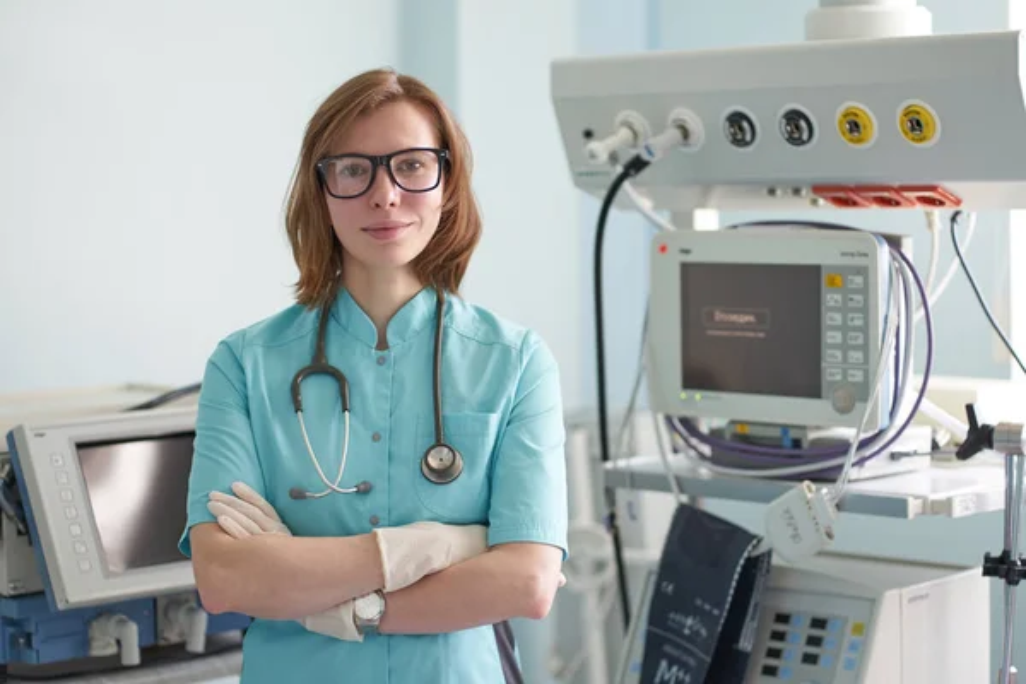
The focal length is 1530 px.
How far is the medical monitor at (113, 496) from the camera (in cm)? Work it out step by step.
Opposite edges: (101, 417), (101, 604)
Real span ≈ 25.1 cm
Span in pixels = 604 − 417 = 187 px
Depth = focal length × real span / span in pixels = 1530 × 25.1 / 187 = 205.4 cm
